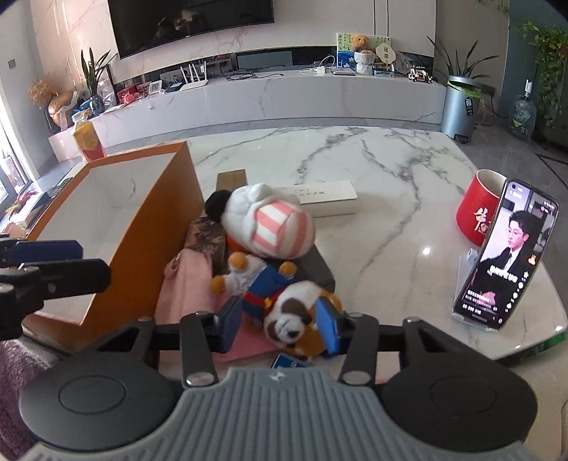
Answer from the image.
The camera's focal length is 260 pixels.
point (313,195) further than 18 cm from cam yes
Can you measure point (231,111) to point (384,314), in cm? 177 cm or so.
Which has the larger distance to the camera, point (410,393) or point (384,314)? The farther one is point (384,314).
